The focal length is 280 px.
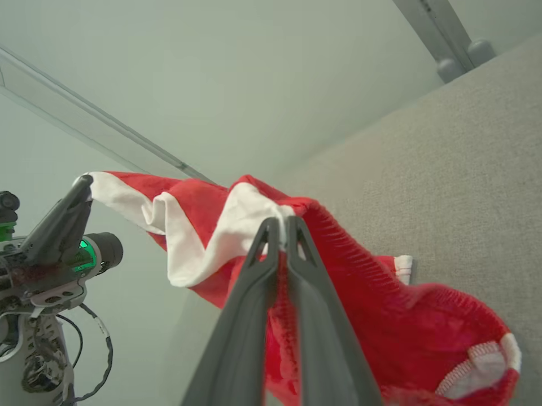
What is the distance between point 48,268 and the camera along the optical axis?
0.227 m

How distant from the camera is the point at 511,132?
0.771 feet

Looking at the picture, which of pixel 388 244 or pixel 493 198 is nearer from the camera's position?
pixel 493 198

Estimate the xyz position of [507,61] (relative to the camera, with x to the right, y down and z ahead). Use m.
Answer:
(0.251, -0.151, 0.283)

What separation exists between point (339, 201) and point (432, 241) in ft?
0.503

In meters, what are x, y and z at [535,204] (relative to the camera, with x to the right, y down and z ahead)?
(0.191, 0.001, 0.194)

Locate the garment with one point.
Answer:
(363, 293)

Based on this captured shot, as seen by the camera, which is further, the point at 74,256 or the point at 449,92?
the point at 449,92

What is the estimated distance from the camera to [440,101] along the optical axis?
0.334 m

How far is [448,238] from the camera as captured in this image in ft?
0.767

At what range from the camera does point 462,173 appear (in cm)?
25.5

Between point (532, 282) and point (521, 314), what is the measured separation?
0.022m

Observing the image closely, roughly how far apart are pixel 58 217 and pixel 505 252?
337 mm

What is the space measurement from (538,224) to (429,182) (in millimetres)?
101

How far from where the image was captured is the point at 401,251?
0.264 m

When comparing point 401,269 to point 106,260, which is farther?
point 106,260

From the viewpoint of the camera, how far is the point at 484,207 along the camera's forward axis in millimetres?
222

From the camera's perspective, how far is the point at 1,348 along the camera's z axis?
0.238 metres
